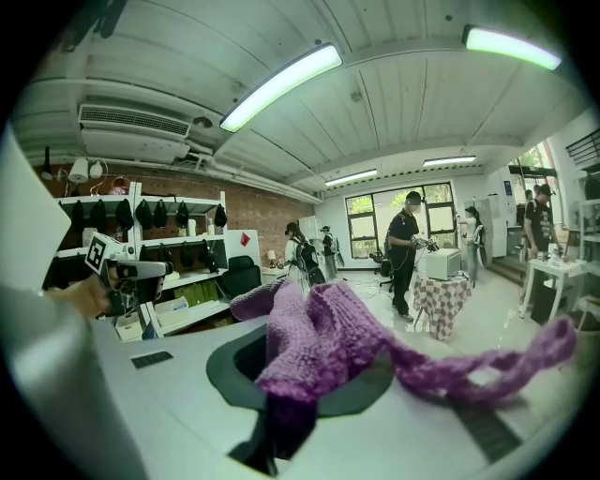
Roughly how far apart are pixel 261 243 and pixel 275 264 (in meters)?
0.63

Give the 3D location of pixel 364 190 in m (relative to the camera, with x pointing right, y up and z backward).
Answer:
(2.243, 1.814, -4.694)

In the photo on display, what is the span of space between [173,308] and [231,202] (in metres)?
2.12

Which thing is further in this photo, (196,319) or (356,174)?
(356,174)

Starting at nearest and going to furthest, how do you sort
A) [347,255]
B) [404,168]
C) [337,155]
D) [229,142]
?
1. [229,142]
2. [337,155]
3. [404,168]
4. [347,255]

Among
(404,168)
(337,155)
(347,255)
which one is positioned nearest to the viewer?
(337,155)

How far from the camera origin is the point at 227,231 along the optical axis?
179.3cm

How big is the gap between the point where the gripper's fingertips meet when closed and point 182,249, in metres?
1.72

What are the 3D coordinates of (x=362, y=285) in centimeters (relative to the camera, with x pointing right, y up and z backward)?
(158.4, -113.0, -345.8)

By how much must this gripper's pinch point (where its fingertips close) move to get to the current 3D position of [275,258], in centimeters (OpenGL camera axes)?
(-61.3, -34.4, -328.7)

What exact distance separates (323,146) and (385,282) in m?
3.30

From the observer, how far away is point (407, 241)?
166.6 centimetres

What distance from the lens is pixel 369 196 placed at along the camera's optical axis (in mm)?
4694

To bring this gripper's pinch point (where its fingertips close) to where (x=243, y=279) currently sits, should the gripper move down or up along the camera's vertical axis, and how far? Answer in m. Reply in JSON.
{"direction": "down", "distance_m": 0.453}

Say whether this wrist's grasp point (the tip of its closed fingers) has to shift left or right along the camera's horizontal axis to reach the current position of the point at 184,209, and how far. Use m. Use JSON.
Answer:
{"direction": "left", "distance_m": 1.289}

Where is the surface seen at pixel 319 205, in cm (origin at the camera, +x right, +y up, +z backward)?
(71.6, 141.8, -551.6)

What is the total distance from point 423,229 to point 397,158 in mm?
2475

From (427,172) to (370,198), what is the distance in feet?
6.96

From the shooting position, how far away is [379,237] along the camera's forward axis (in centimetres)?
467.7

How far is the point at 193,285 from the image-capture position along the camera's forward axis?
5.197ft

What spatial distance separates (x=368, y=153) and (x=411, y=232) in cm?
193.5

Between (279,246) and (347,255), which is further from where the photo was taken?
(347,255)

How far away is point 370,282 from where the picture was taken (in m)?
3.53

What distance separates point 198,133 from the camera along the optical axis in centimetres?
150.7

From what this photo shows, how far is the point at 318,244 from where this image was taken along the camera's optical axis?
14.626ft

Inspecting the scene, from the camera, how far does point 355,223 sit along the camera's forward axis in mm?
5068

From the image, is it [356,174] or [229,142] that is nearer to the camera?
[229,142]
